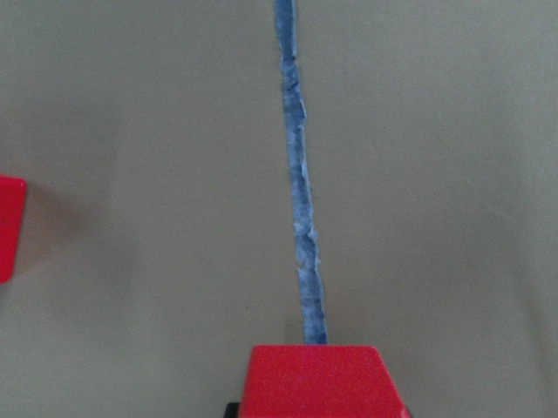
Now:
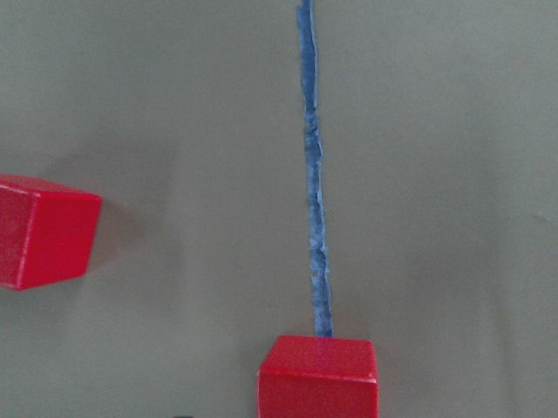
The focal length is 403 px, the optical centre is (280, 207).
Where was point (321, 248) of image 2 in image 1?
[309, 234]
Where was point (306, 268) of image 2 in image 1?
[291, 259]
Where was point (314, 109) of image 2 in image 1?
[293, 58]
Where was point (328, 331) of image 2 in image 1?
[321, 335]
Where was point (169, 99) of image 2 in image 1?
[108, 53]
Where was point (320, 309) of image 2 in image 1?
[310, 309]
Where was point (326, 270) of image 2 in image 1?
[316, 260]
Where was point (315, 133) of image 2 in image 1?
[295, 89]
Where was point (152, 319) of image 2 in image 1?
[98, 332]
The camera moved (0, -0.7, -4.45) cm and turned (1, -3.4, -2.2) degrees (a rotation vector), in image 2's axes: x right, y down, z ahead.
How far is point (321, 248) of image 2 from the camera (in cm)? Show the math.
In image 1: (309, 234)
Lens distortion: small
With the camera's turn undone = (309, 234) rotated by (-1, 3.4, 2.2) degrees = (332, 243)
Disparity in x = 332 - 321 = 11 px
Pixels from centre = 332 - 280 = 52 px
Depth = (focal length * move right - pixels from centre * move ahead) / disparity = (403 * 0 - 52 * (-4.45)) / 11 = (0 - (-231.4)) / 11 = 231.4 / 11 = 21.0 cm
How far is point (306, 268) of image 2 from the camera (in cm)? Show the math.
In image 1: (291, 259)
Lens distortion: small
With the camera's turn undone = (291, 259) rotated by (-1, 3.4, 2.2) degrees = (313, 267)
Disparity in x = 313 - 306 = 7 px, too small to triangulate
Estimated depth ~ 21.4 cm
